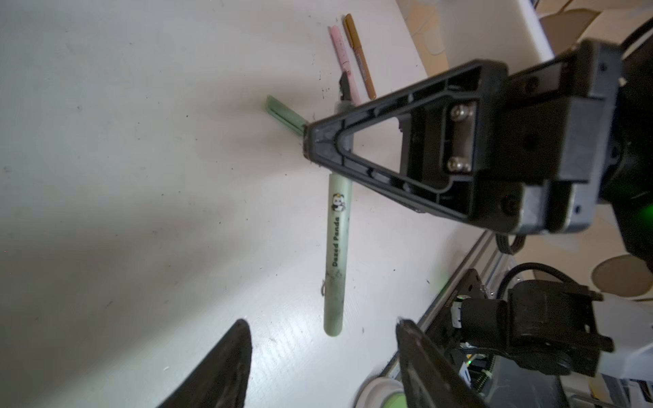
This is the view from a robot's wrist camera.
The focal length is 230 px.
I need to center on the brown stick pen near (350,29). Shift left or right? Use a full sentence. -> To grasp the brown stick pen near (350,29), the jaws have to slide right.
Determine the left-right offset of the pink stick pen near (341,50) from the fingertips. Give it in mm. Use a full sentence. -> Taken left-right from the claw, the pink stick pen near (341,50) is located 28 mm right.
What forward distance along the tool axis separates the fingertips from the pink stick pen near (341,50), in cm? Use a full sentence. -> The axial distance from the jaws to the pink stick pen near (341,50) is 34.9 cm.
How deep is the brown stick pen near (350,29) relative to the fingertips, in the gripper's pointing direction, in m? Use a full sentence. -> The forward offset of the brown stick pen near (350,29) from the gripper's fingertips along the gripper's axis is 0.392 m.
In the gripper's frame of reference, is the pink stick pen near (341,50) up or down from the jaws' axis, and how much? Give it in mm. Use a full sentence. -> In the gripper frame, the vertical correction needed to align with the pink stick pen near (341,50) is 128 mm up.
